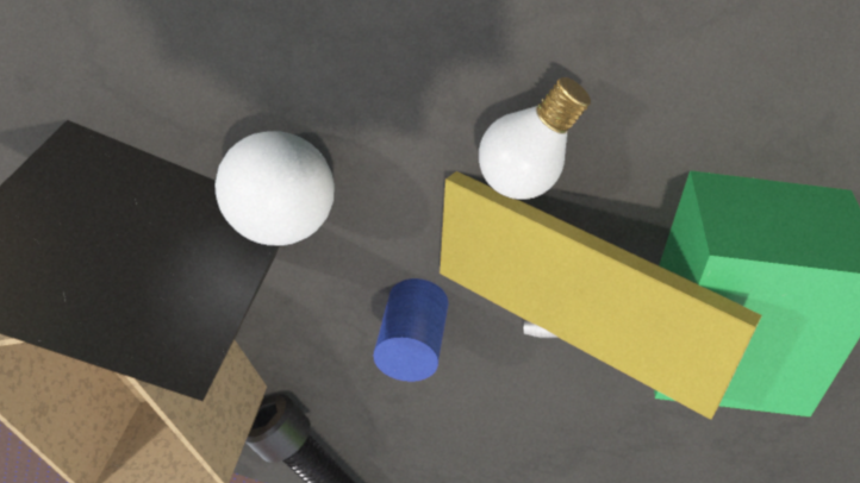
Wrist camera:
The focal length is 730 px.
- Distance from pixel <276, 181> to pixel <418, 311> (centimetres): 8.8 centimeters
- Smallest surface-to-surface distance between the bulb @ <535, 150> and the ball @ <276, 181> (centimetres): 5.7 centimeters
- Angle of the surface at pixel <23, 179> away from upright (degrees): 0°
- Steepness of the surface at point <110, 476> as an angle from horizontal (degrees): 90°
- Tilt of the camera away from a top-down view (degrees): 40°
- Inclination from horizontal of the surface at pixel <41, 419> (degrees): 90°
